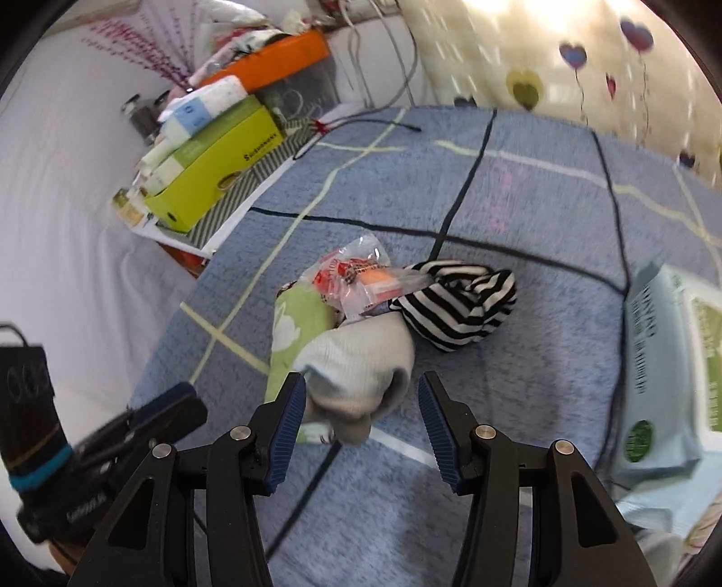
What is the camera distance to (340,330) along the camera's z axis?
14.4cm

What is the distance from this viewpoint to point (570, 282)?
6.36 inches

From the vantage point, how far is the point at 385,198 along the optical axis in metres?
0.271

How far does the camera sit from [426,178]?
0.888 feet

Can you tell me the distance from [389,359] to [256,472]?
0.083m

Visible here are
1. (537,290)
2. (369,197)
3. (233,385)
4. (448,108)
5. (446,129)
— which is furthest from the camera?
(448,108)

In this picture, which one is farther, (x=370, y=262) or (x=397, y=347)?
(x=370, y=262)

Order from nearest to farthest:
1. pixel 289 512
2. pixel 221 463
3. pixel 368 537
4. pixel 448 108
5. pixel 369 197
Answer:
pixel 221 463 < pixel 368 537 < pixel 289 512 < pixel 369 197 < pixel 448 108

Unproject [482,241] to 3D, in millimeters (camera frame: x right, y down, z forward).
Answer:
(99, -53, 205)

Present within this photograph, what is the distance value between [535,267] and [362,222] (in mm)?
164

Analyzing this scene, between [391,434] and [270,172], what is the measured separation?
1.445ft

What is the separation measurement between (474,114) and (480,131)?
6.7cm

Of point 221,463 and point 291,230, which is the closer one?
point 221,463

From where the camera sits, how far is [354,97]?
0.530 metres

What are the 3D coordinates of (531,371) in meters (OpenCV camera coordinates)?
(0.108, 0.041, 0.148)

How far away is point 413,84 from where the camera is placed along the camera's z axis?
0.378 metres

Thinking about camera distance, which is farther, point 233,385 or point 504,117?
point 504,117

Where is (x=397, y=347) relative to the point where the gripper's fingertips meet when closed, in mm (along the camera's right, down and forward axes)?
(18, -16, 10)

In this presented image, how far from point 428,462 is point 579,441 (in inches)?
3.80

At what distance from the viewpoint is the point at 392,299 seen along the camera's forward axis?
0.539 feet

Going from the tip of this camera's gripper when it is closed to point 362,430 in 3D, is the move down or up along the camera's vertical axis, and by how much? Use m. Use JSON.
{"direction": "down", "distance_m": 0.022}

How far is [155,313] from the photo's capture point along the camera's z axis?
2.899 feet

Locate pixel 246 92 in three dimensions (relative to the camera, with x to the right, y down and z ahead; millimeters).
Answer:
(-206, -391, 362)

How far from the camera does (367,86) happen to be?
0.492m

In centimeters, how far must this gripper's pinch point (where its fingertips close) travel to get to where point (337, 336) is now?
2.7

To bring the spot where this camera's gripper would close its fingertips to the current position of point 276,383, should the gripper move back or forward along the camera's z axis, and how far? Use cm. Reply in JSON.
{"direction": "forward", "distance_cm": 4.4}
